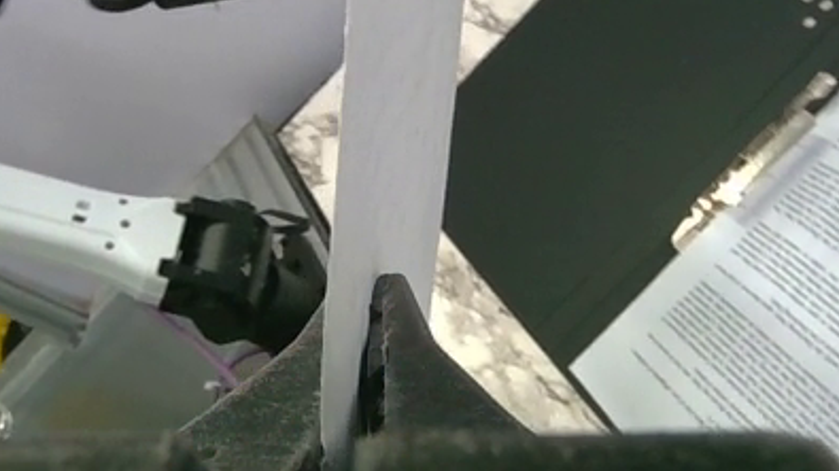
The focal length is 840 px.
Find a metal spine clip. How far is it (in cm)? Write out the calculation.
Position in the image: (795, 121)
Edges: (674, 247), (836, 78)
Size in the image = √((836 - 674)² + (247 - 78)²) = 234 px
True size ≈ 13.6 cm
Depth = focal length × true size / size in the image = 840 × 13.6 / 234 = 48.8 cm
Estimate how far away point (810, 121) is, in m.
0.472
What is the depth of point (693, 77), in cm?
56.1
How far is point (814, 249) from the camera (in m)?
0.449
